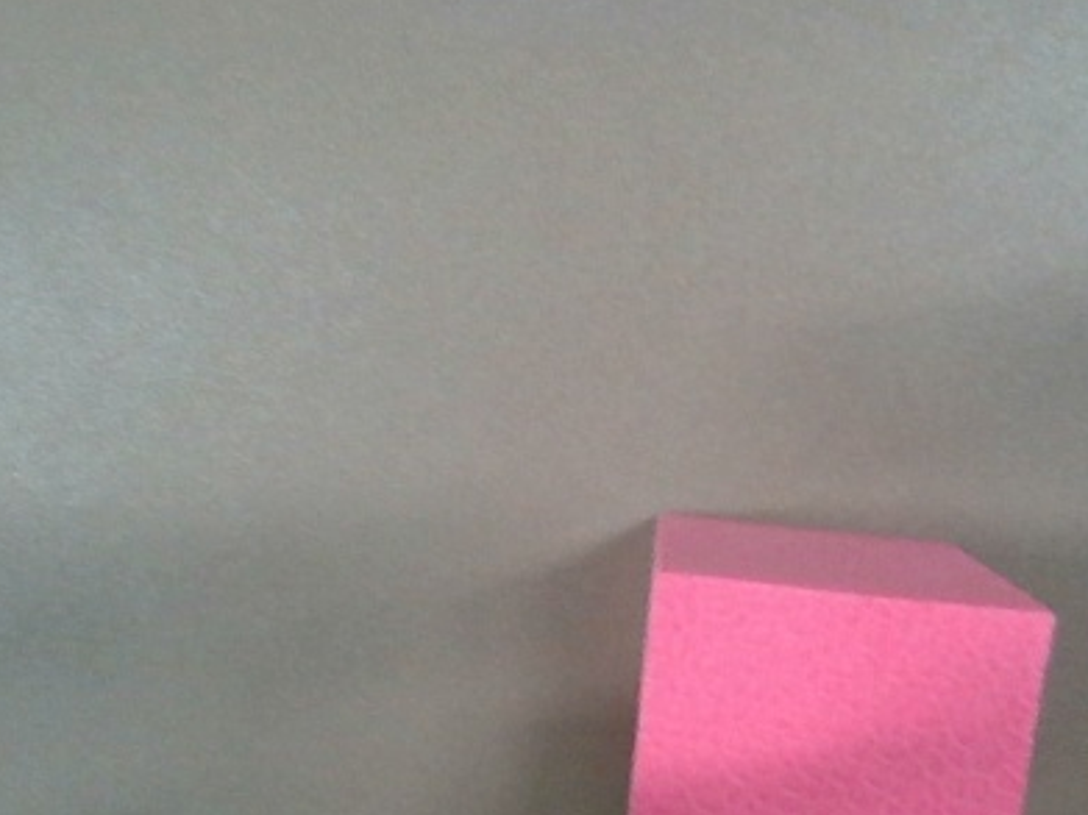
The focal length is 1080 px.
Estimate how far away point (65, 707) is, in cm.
21.5
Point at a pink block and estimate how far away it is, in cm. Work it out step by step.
Location: (841, 685)
Endpoints: (637, 729), (1027, 769)
Size in the image = sqrt((1027 - 637)^2 + (769 - 729)^2) = 392 px
True size ≈ 5.8 cm
Distance from the camera = focal length * true size / size in the image = 1080 * 5.8 / 392 = 16.0 cm
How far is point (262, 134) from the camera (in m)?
0.198
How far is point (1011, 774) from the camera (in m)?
0.159
